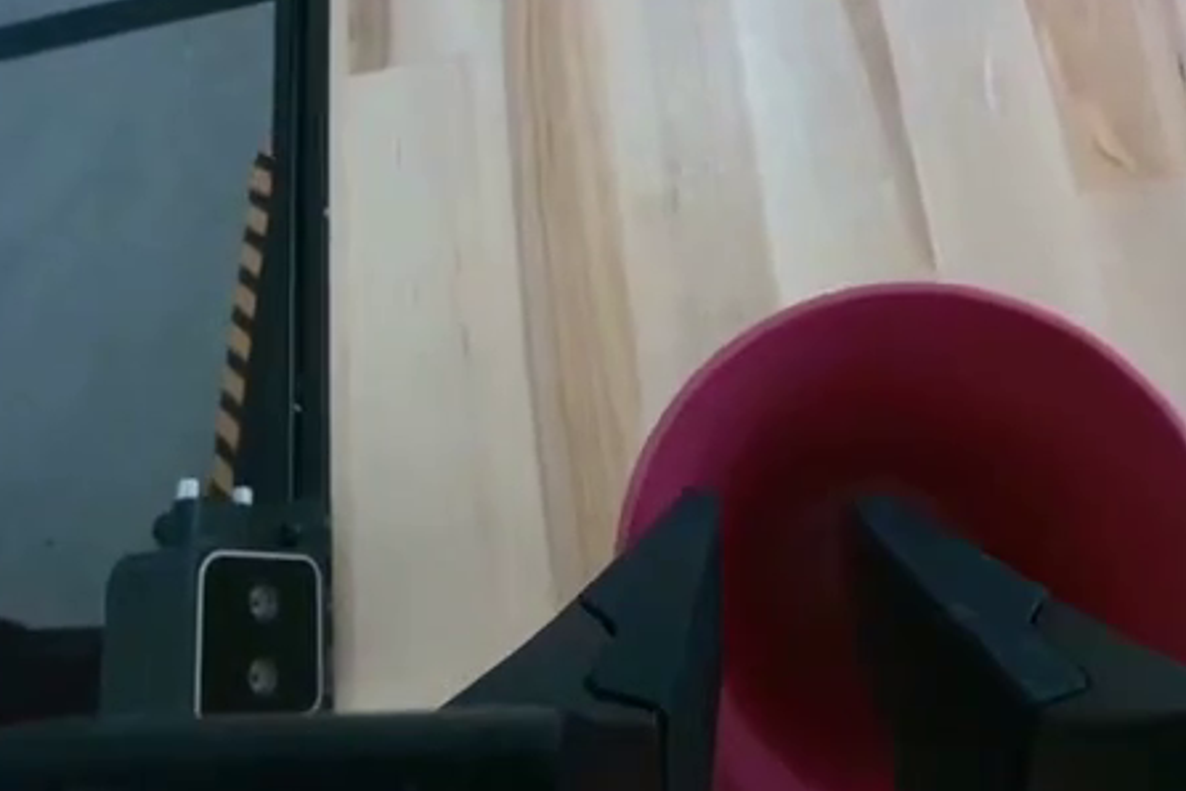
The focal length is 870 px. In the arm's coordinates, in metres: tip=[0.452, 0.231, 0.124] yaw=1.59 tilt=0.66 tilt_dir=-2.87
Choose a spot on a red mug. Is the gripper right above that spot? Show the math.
Red mug: pixel (922, 391)
Where the gripper would land: (851, 577)
Offset right in the image ≈ 0.017 m
Offset up in the image ≈ 0.024 m
Image right, in the arm's axes = (cos(yaw), sin(yaw)) = (cos(1.59), sin(1.59)) = (-0.019, 1.000)
Image up, in the arm's axes = (-sin(yaw), cos(yaw)) = (-1.000, -0.019)
Move = offset right * image right + offset up * image up = 0.017 * (-0.019, 1.000) + 0.024 * (-1.000, -0.019) = (-0.024, 0.017) m
Goal = tip + move = (0.452, 0.231) + (-0.024, 0.017) = (0.428, 0.248) m
Distance to move = sqrt((-0.024)^2 + 0.017^2) = 0.029 m
Lined up (within 0.02 m)? 0.029 >= 0.02, so no
